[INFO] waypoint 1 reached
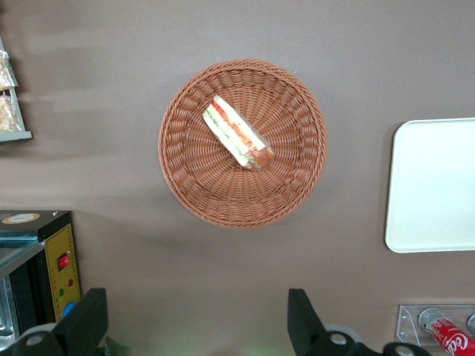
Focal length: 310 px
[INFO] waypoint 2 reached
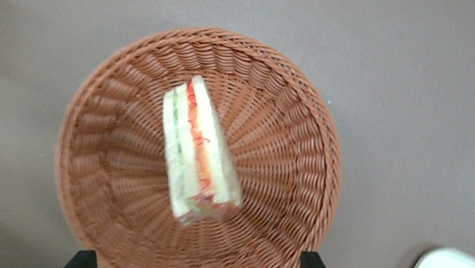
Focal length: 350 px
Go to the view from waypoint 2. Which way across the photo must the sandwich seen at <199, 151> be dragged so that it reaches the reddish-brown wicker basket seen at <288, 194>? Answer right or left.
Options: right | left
right
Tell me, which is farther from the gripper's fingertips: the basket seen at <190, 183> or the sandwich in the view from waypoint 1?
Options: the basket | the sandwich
the basket
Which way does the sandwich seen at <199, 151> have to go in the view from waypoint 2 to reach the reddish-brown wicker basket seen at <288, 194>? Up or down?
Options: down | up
down
